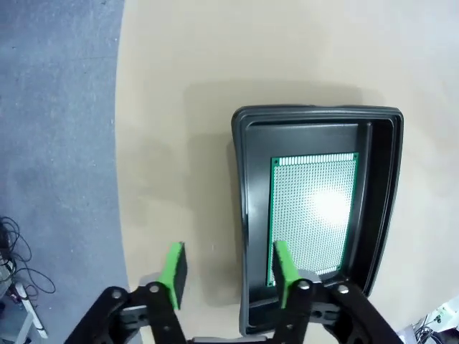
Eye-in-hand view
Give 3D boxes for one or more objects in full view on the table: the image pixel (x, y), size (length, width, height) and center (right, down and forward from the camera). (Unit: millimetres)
- black plastic tray: [260, 133]; [185, 139, 32]; [70, 41, 192] mm

